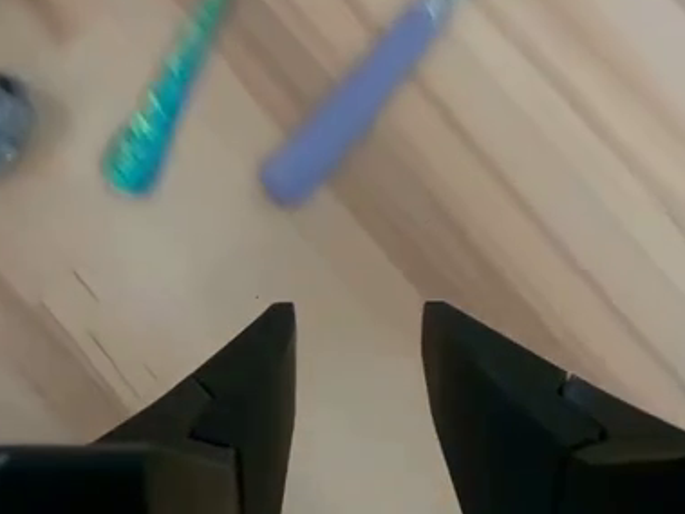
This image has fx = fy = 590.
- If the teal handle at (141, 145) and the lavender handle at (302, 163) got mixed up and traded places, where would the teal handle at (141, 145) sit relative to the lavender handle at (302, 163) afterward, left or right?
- right
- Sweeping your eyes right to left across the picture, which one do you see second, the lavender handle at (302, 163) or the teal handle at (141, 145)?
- the teal handle
